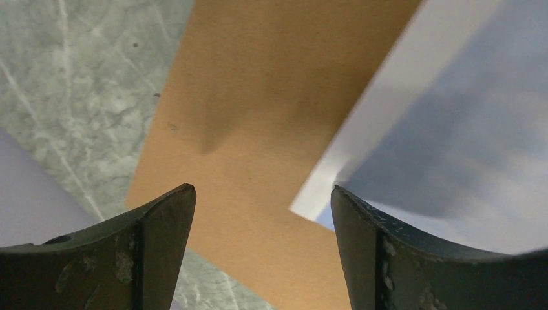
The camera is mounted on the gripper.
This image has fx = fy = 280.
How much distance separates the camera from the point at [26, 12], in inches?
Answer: 6.1 inches
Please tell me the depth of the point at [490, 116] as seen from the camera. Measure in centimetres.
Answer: 10.5 centimetres
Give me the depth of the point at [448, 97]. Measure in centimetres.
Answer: 10.6 centimetres
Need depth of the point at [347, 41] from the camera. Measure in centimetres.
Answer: 10.7 centimetres
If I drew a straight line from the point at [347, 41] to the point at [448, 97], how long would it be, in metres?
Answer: 0.044 metres
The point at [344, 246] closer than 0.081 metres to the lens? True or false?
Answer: false
